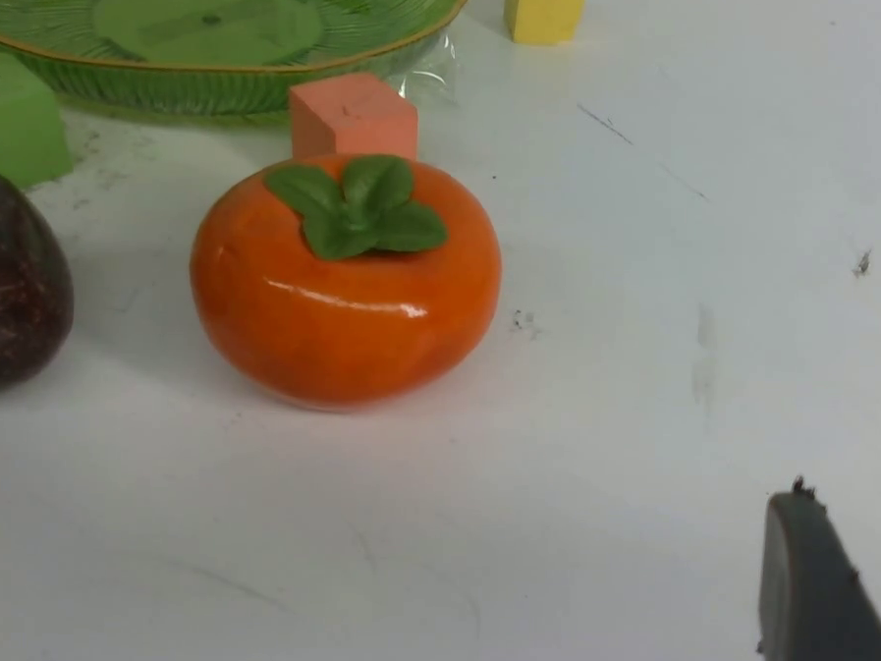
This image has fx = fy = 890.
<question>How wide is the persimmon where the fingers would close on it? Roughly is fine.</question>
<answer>9 cm</answer>
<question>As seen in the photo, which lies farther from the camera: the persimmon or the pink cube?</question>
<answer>the pink cube</answer>
